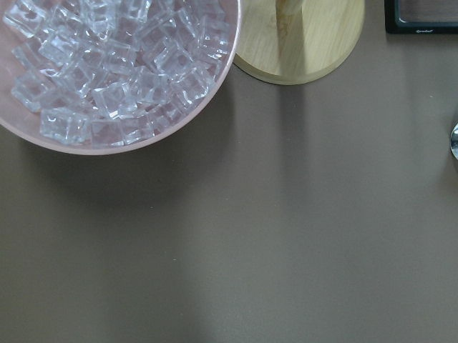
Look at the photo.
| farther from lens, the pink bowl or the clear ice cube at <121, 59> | The clear ice cube. |
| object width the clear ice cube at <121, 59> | 23 millimeters. |
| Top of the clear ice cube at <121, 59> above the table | 45 millimeters. |
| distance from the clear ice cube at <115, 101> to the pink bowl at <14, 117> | 69 millimeters. |
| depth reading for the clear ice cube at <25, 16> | 264 millimeters. |
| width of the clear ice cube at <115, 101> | 27 millimeters. |
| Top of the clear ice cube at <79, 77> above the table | 52 millimeters. |
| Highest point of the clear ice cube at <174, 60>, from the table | 68 millimeters. |
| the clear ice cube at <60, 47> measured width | 24 millimeters. |
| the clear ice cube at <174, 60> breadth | 26 millimeters. |
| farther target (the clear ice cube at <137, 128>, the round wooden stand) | The round wooden stand. |
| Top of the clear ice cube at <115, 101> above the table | 64 millimeters. |
